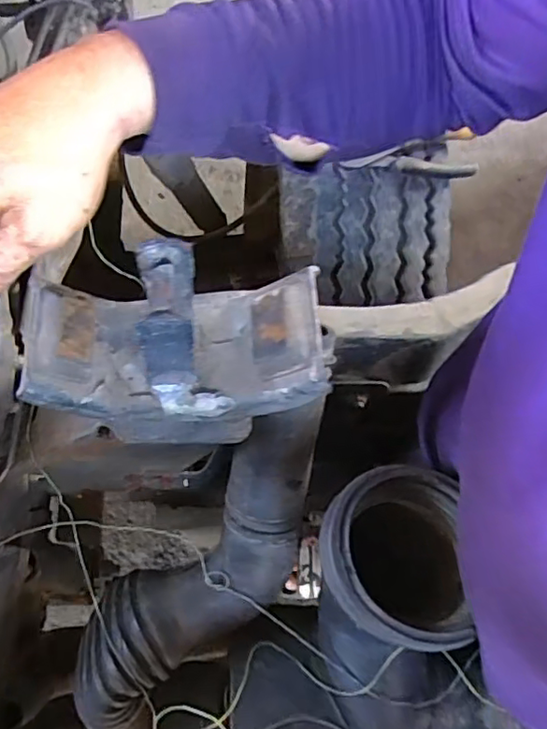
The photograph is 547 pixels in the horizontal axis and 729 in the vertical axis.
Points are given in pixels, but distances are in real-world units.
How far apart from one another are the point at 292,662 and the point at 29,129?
0.547m

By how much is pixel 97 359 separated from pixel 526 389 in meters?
0.286

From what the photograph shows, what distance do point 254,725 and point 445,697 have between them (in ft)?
0.587

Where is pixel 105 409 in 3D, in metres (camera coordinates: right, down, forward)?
(-0.131, 0.034, 0.427)

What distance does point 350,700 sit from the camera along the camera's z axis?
0.581 m

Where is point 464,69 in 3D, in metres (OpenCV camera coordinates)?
(0.098, -0.159, 0.327)

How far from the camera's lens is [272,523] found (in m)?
0.566

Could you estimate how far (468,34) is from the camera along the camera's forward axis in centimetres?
31.6

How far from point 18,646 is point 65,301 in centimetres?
44.5

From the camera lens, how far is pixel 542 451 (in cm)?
30.3

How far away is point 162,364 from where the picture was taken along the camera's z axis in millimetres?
393

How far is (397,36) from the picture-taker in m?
0.329

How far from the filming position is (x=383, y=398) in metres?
0.618

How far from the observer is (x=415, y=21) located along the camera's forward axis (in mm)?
327

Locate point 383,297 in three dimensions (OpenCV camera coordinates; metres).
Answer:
(0.119, -0.080, 0.709)

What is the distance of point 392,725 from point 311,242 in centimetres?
50.3

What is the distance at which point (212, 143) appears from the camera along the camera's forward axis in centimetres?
31.8

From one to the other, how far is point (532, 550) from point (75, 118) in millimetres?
311
